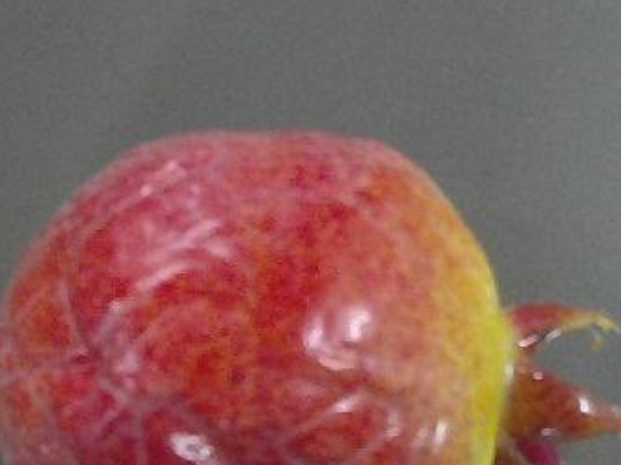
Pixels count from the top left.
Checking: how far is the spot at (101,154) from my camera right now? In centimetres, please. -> 18.2 cm.
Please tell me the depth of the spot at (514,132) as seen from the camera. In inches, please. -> 6.9 in.
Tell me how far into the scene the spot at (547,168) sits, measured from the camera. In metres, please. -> 0.174 m.
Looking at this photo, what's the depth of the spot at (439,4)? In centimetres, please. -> 18.1 cm.
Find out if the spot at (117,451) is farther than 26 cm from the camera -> No.
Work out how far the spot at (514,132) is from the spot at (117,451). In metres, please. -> 0.107 m.
